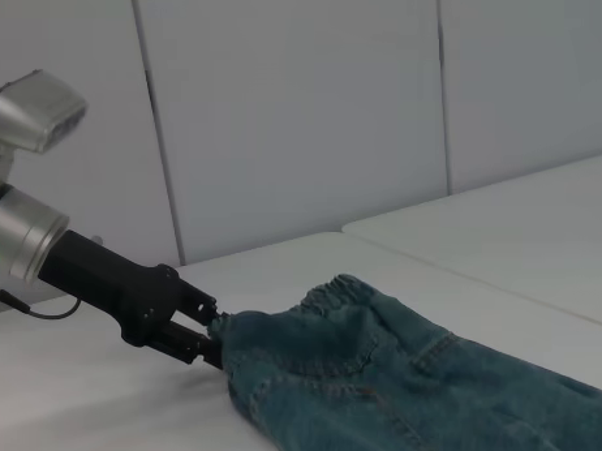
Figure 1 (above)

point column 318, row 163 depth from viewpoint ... 92.8 cm
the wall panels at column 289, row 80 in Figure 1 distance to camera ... 88.8 cm
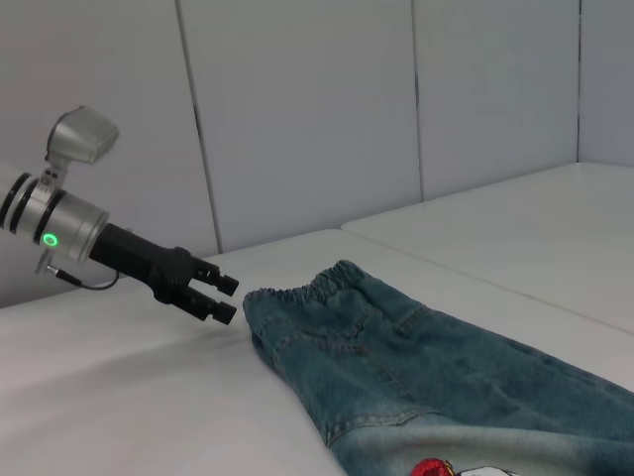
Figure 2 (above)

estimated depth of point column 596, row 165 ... 115.4 cm
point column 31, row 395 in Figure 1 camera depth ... 61.8 cm
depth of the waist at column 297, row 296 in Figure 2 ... 62.1 cm
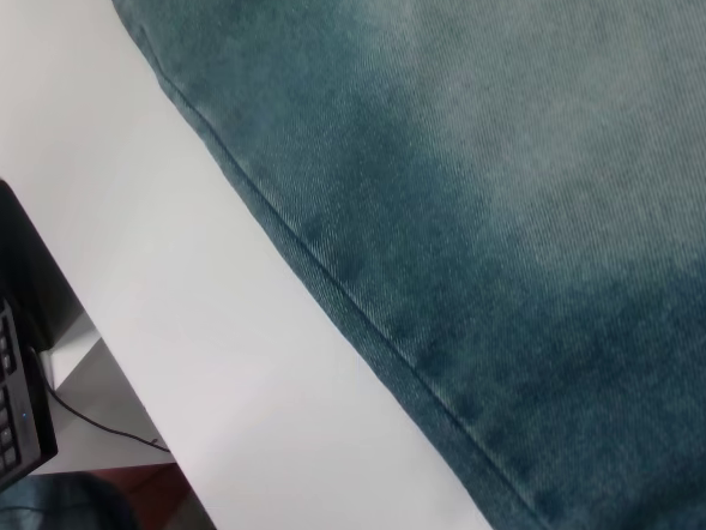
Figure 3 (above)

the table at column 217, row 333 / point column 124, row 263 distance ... 7.5 cm
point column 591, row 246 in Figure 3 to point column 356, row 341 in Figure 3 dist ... 8.7 cm
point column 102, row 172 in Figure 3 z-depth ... 36.4 cm
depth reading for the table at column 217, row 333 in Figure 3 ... 29.9 cm
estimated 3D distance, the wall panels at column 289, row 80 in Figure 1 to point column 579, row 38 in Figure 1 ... 42.5 cm
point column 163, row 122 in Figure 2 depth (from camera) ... 80.4 cm
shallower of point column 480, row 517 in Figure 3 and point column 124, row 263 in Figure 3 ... Point column 480, row 517 in Figure 3
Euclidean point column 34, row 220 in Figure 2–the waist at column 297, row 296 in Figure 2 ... 25.5 cm
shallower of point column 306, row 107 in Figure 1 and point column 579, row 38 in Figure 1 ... Point column 306, row 107 in Figure 1
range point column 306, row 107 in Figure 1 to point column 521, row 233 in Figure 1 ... 27.8 cm
